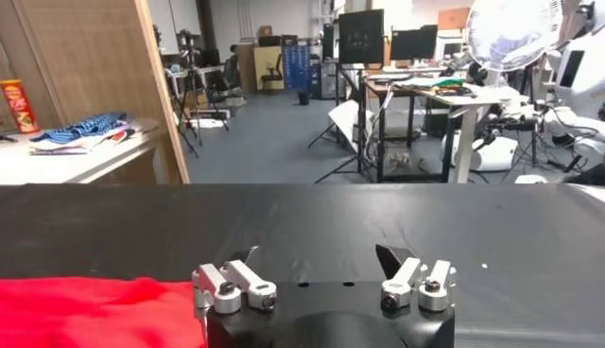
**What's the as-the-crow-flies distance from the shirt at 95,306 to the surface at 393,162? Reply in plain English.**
Around 267 cm.

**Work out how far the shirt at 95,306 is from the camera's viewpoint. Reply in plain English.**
33 cm or so.

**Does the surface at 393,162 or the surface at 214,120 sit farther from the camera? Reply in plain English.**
The surface at 214,120 is deeper.

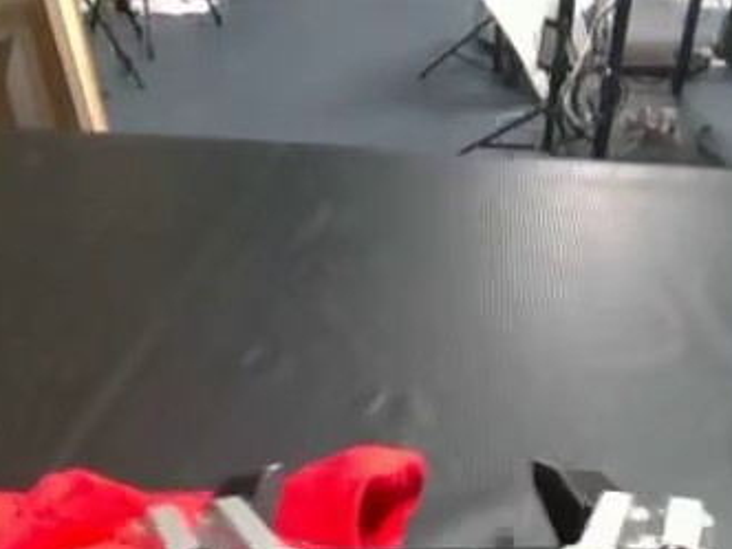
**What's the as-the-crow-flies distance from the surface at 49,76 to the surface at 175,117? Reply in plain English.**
Around 184 cm.

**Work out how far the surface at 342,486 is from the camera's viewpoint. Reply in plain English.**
23 cm or so.

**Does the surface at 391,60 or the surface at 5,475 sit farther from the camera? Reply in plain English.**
The surface at 391,60 is deeper.

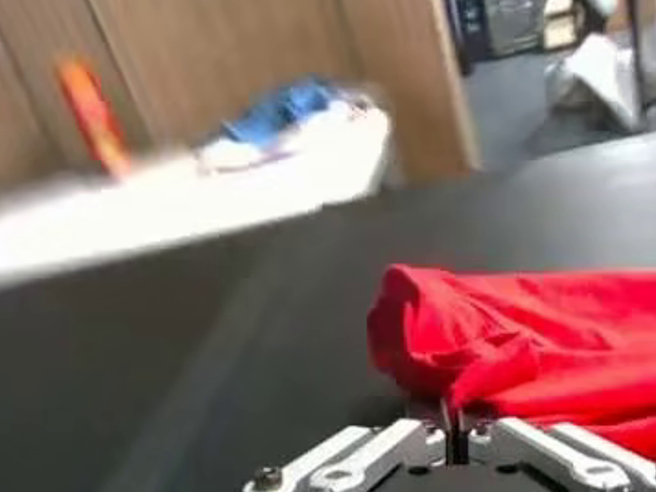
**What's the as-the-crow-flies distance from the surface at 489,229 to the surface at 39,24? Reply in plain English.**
Around 147 cm.

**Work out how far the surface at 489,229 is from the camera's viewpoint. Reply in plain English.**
47 cm or so.

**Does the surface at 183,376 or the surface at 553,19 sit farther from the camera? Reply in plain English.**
The surface at 553,19 is deeper.

